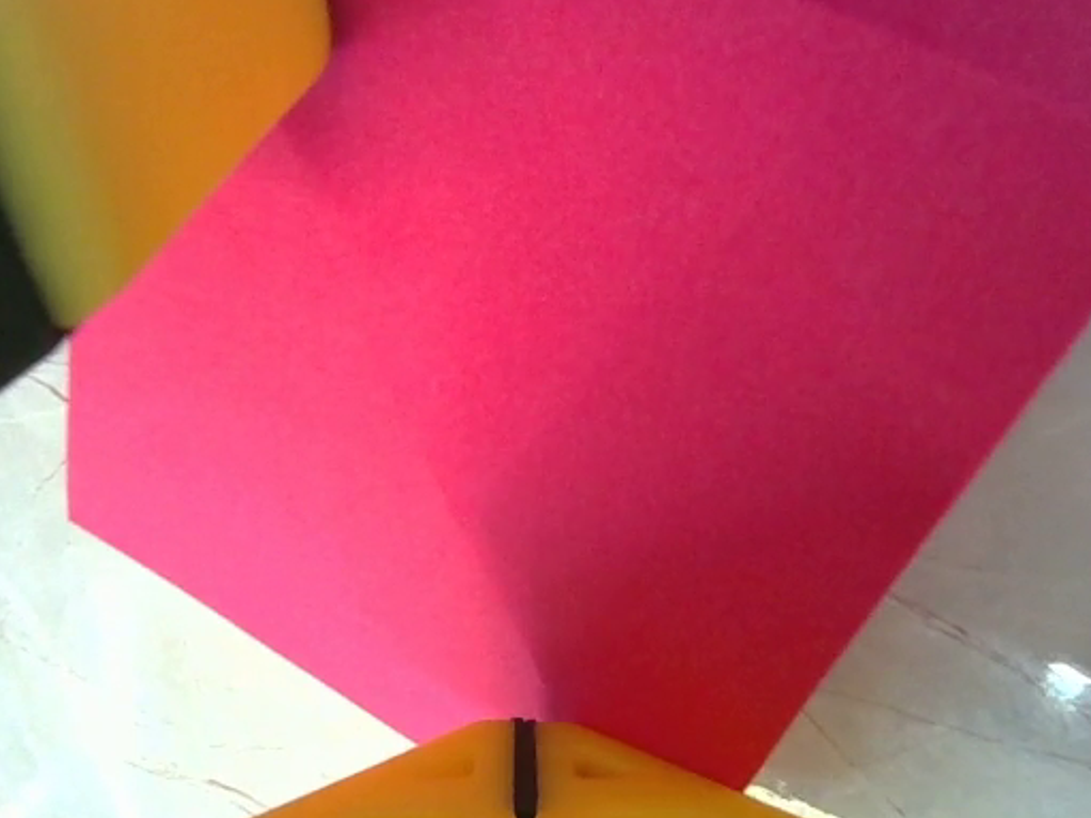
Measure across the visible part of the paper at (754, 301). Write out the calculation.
Actual size ≈ 6.5 cm
Opposite edges: (335, 32), (989, 453)
Size in the image = √((989 - 335)² + (453 - 32)²) = 778 px
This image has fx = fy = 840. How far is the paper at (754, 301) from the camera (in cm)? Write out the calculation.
Depth = focal length · actual size / size in the image = 840 · 6.5 / 778 = 7.0 cm
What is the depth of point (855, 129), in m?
0.060
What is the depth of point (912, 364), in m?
0.066
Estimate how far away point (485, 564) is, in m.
0.091
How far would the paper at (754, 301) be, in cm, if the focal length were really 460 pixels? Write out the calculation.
Depth = focal length · actual size / size in the image = 460 · 6.5 / 778 = 3.8 cm
